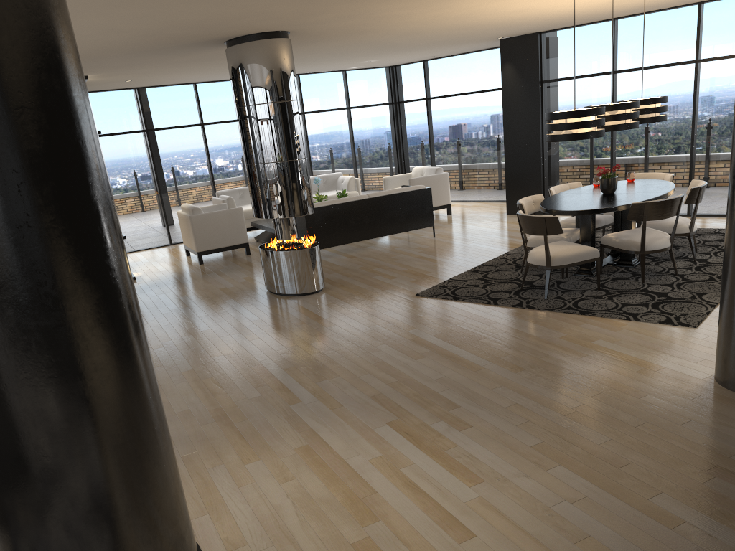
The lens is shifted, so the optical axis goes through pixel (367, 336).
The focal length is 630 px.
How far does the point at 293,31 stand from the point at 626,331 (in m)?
4.41

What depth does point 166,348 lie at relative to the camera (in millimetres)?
5948

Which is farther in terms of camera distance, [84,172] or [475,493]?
[475,493]

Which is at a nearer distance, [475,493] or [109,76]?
[475,493]

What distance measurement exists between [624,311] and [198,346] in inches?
150

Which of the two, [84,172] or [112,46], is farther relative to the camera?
[112,46]

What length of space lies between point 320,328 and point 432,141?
804 centimetres

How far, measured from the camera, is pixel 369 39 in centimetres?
796

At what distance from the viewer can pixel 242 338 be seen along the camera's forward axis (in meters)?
5.98

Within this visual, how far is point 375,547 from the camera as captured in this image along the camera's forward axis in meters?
2.87

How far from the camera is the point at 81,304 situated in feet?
6.52

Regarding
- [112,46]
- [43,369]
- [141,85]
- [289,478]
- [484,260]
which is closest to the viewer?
[43,369]

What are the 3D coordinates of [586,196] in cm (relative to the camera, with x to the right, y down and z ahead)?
(234, -149, 676)

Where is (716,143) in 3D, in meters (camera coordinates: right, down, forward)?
(4.67, -2.58, 8.48)

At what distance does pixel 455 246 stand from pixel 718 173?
3.66 metres

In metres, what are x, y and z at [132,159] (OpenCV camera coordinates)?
(-4.12, -3.10, 11.10)

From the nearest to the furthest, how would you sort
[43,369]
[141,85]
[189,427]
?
[43,369] → [189,427] → [141,85]

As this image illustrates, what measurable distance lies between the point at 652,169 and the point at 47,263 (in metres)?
9.07

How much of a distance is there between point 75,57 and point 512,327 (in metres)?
4.17

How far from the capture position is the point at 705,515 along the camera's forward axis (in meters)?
2.82

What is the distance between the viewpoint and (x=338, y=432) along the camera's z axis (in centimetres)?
395

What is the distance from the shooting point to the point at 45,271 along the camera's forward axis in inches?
75.4

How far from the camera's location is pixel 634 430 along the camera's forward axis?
3588mm
